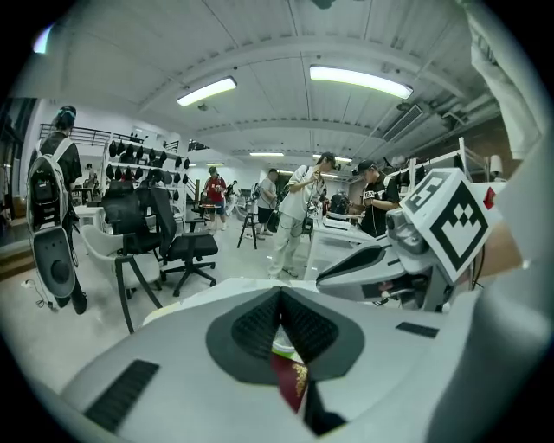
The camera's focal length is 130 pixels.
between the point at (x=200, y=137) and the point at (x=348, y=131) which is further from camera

point at (x=200, y=137)

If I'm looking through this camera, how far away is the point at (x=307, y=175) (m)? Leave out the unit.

1.39

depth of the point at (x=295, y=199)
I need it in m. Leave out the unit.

1.44

